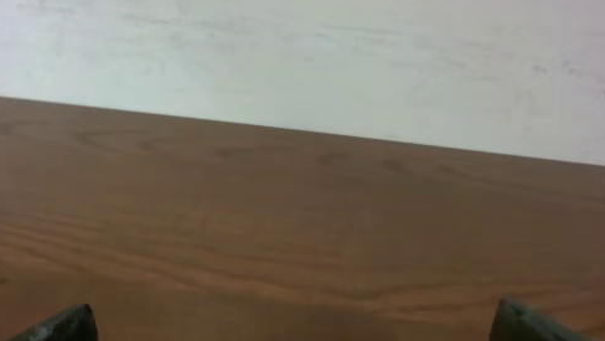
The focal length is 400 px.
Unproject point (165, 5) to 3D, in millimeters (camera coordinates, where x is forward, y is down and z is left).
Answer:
(547, -223, 186)

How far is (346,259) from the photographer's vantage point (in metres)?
0.370

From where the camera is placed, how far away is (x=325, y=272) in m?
0.352

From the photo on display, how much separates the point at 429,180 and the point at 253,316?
31.5 cm

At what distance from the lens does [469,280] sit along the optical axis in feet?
1.186

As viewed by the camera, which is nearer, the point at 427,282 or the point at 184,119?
the point at 427,282

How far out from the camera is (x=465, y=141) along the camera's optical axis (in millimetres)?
616

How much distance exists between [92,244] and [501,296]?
363 millimetres

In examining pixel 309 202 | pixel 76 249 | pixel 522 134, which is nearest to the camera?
pixel 76 249

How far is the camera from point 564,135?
0.602m

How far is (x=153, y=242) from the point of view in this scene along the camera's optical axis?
36.3cm

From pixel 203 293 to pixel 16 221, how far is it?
204mm

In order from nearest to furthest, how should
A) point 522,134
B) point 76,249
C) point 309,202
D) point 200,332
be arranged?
point 200,332
point 76,249
point 309,202
point 522,134

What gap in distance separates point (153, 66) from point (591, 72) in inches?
24.08

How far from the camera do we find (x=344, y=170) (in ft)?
1.718

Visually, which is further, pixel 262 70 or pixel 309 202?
pixel 262 70

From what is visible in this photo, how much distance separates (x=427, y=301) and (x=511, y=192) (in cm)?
25.6

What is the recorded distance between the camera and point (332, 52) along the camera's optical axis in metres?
0.568

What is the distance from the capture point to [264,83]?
59.2cm

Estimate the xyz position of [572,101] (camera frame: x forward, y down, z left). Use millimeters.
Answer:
(579, -97, -380)

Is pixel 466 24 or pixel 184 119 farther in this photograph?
pixel 184 119

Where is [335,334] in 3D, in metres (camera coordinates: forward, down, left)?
(0.294, 0.122, -0.024)

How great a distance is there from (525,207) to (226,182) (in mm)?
358
